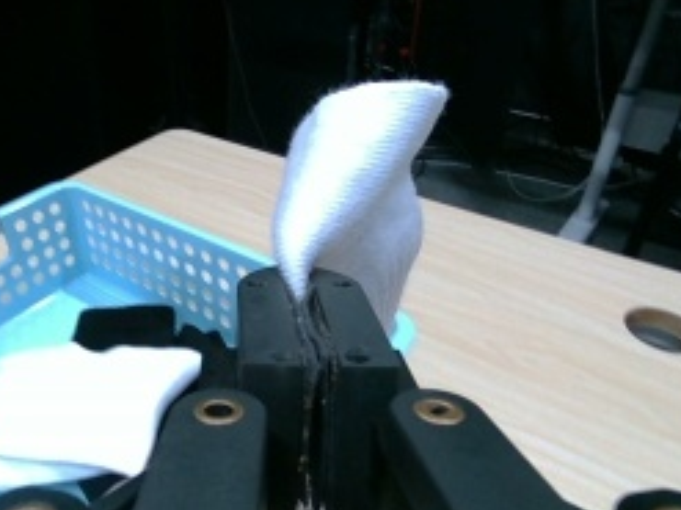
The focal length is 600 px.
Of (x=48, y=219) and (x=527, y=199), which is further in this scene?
(x=527, y=199)

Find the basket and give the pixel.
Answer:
(59, 243)

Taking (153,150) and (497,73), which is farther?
(497,73)

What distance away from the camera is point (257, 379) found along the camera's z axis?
7.9 centimetres

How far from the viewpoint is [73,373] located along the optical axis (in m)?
0.331

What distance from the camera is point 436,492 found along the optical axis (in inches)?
2.36

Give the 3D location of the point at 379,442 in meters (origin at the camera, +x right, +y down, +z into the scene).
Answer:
(0.005, 0.024, 0.077)

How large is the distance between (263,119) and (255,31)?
244 millimetres

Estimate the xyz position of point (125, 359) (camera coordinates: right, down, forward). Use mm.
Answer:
(-128, 62, 339)

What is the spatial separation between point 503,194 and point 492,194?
0.033 meters

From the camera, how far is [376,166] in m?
0.120

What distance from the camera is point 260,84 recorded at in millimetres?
1622

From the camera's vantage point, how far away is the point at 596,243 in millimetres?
1706

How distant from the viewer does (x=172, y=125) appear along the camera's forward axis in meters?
1.584

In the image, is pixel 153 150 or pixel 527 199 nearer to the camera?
pixel 153 150

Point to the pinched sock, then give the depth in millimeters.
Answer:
[357, 188], 119 millimeters

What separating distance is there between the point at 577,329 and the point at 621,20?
1594mm

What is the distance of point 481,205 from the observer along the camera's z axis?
1867 millimetres

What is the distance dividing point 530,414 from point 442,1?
5.718ft
